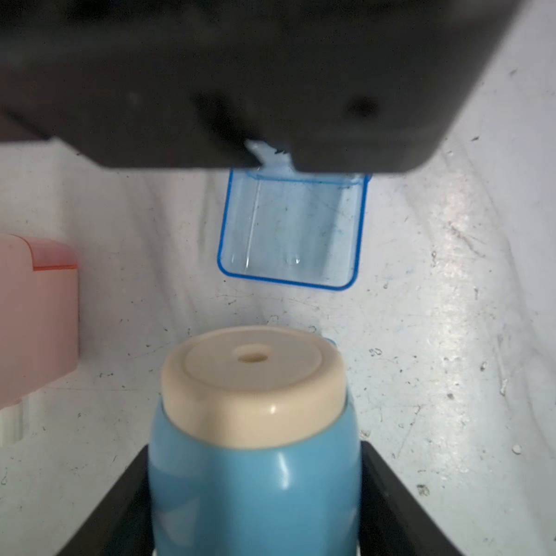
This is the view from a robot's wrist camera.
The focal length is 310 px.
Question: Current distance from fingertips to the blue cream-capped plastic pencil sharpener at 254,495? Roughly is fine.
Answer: ~4 centimetres

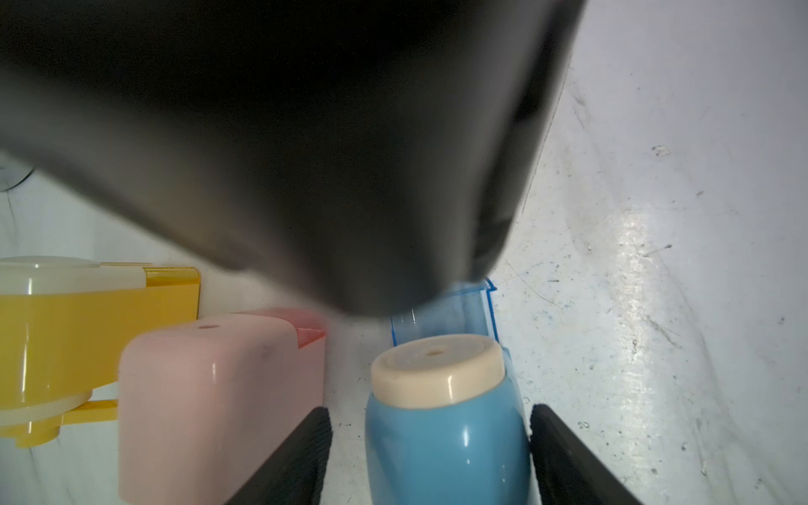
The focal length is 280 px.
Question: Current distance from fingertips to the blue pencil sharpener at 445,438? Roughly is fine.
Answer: ~3 centimetres

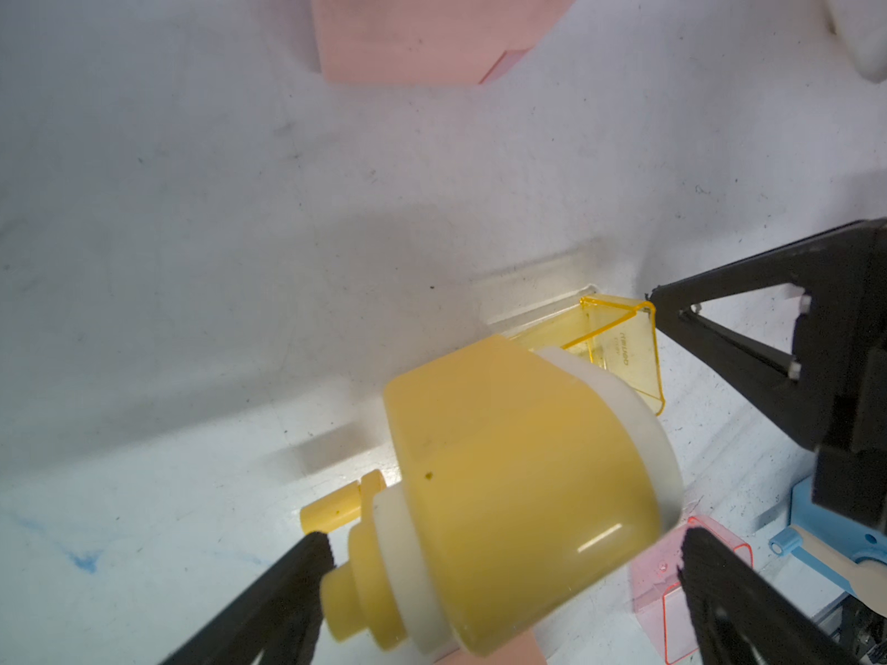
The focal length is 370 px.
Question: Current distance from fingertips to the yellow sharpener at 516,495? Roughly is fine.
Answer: ~3 centimetres

